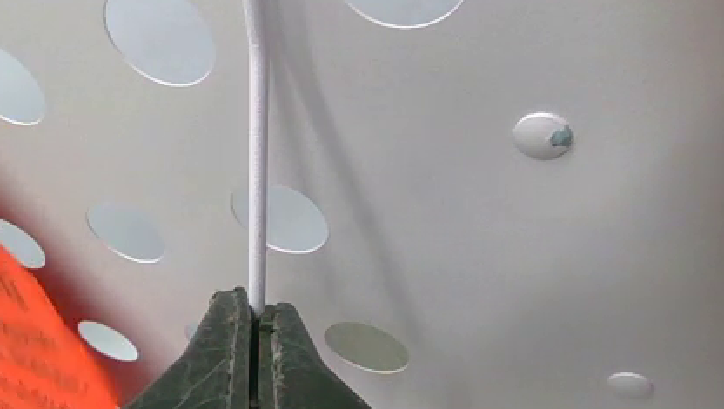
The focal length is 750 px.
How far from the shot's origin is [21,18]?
0.428 feet

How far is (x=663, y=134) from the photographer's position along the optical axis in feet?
0.358

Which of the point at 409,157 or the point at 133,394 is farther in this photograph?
the point at 133,394

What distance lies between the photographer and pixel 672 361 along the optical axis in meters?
0.143

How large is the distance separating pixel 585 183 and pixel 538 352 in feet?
0.156

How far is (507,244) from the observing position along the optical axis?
13.5 cm

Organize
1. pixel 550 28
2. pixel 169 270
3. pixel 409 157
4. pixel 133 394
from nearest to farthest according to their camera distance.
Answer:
pixel 550 28 < pixel 409 157 < pixel 169 270 < pixel 133 394

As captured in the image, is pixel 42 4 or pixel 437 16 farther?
pixel 42 4

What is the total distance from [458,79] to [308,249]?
5.3 cm

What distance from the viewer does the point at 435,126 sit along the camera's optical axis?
120 mm

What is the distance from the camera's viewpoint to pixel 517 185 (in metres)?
0.124

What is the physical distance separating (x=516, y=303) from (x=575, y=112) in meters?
0.047

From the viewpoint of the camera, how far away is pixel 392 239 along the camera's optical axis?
0.462 feet

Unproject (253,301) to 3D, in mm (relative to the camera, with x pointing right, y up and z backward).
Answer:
(-21, -19, -143)

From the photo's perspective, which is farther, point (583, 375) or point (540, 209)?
point (583, 375)

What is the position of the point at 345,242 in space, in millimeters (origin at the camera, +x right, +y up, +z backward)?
(-4, -7, -145)

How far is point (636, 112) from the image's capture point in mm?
108

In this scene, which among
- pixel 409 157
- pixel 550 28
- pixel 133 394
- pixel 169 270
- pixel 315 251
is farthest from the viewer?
pixel 133 394

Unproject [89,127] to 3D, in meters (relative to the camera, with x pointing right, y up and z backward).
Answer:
(-0.055, 0.015, -0.146)

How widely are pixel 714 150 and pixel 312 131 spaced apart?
0.194ft

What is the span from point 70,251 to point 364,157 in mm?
95

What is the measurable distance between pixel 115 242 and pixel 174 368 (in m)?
0.080

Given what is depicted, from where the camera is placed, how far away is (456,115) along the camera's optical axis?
117 millimetres
